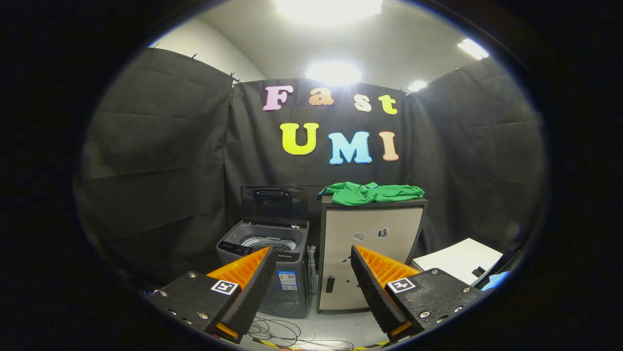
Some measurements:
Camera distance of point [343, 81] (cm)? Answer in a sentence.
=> In camera coordinates, point [343, 81] has a depth of 127.5 cm.
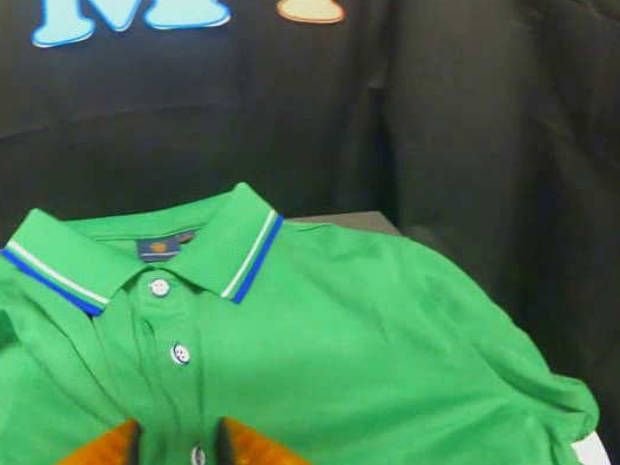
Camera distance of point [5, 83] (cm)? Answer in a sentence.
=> In camera coordinates, point [5, 83] has a depth of 46.1 cm.
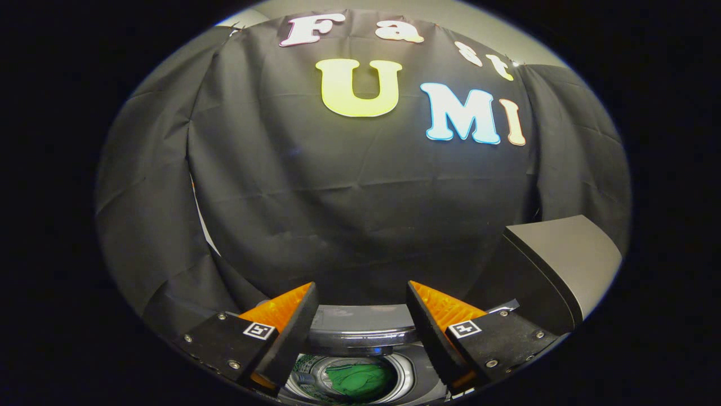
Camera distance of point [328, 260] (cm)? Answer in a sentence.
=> In camera coordinates, point [328, 260] has a depth of 69.6 cm.
